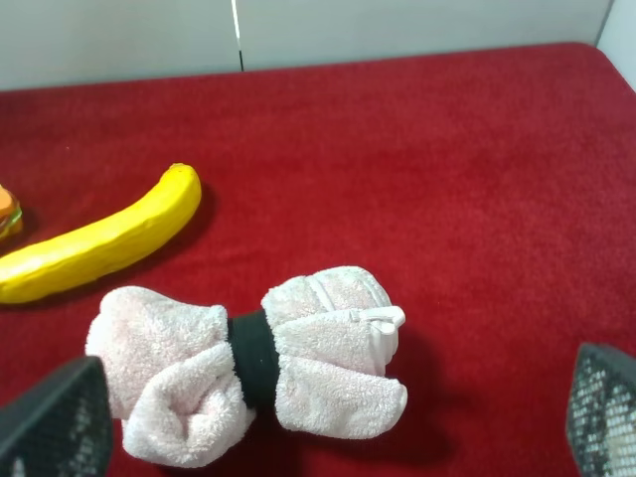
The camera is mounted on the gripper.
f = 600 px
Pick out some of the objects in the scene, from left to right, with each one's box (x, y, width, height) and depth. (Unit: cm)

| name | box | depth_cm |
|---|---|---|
| yellow banana | [0, 164, 201, 139] | 43.5 |
| toy hamburger | [0, 186, 22, 54] | 48.1 |
| white rolled towel | [85, 267, 321, 200] | 32.8 |

